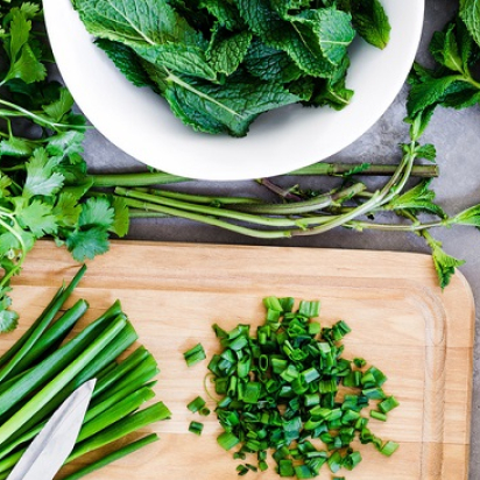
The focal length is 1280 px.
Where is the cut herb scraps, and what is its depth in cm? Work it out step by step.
Position in the image: (296, 394)
Endpoints: (214, 329), (389, 454)
Size in pixels = √((389 - 214)² + (454 - 329)²) = 215 px
Physical size ≈ 9.9 cm
Distance = focal length · physical size / size in pixels = 1280 · 9.9 / 215 = 58.9 cm
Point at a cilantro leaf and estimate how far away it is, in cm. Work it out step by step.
Position in the image: (42, 174)
Endpoints: (41, 195), (43, 148)
Size in pixels = √((43 - 41)² + (195 - 148)²) = 47 px
Physical size ≈ 2.0 cm
Distance = focal length · physical size / size in pixels = 1280 · 2.0 / 47 = 54.5 cm
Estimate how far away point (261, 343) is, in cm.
59.0
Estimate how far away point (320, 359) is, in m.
0.585
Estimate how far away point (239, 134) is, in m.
0.548
